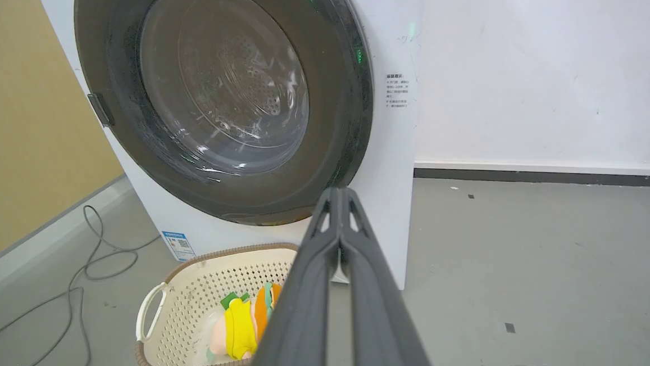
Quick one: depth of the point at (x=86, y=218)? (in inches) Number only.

40.5

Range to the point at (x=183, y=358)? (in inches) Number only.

21.1

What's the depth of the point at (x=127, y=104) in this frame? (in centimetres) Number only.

48.5

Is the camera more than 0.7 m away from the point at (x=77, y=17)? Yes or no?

No.

